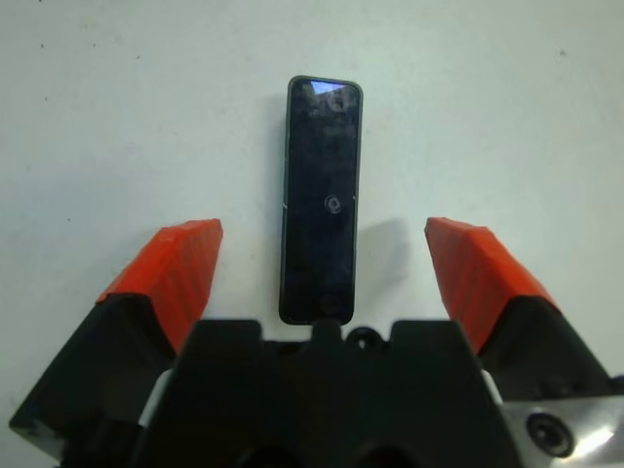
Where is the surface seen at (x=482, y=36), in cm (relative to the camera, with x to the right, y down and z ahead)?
(7.3, -9.8, 13.0)

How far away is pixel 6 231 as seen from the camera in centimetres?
11.8

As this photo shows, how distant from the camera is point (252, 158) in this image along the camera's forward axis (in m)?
0.125

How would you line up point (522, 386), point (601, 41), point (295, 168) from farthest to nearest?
point (601, 41), point (295, 168), point (522, 386)

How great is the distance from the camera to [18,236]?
11.9 cm

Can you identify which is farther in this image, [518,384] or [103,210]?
[103,210]

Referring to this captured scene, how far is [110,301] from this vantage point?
0.067 m

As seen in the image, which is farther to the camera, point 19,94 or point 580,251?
point 580,251

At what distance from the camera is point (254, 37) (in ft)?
0.398

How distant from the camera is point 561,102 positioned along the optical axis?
0.136m

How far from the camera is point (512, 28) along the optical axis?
0.432ft

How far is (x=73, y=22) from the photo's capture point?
0.115 metres

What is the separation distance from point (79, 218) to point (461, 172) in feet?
0.551

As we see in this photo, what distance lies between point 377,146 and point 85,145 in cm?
12.3

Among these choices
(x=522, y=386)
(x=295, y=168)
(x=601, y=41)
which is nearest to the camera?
(x=522, y=386)

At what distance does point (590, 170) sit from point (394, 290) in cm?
11.4

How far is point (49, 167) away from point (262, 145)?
88 millimetres

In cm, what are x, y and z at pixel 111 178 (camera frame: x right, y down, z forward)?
(-8.8, -3.1, 12.1)

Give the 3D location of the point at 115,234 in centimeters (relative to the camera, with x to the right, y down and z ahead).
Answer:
(-8.8, -0.8, 12.3)

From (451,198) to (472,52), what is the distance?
6.6 centimetres

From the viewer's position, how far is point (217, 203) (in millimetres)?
126

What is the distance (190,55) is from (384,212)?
0.343 feet
